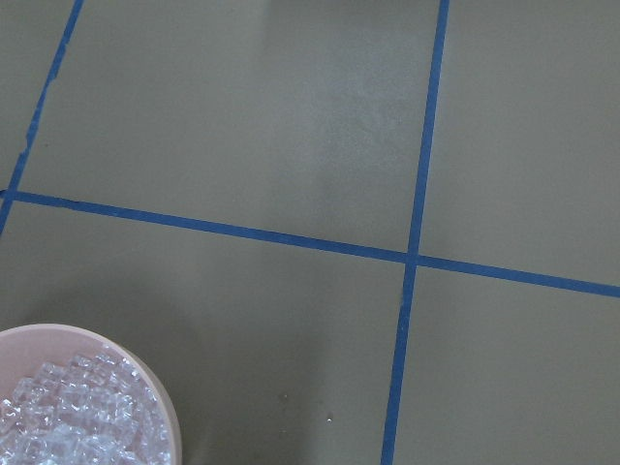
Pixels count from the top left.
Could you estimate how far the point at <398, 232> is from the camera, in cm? roughly 42.8 cm
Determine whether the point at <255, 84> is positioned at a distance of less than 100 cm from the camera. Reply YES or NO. YES
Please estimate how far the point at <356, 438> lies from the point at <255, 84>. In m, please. roughly 0.357 m
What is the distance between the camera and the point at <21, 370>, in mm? roughly 370 mm
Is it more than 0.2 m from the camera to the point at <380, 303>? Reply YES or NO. YES
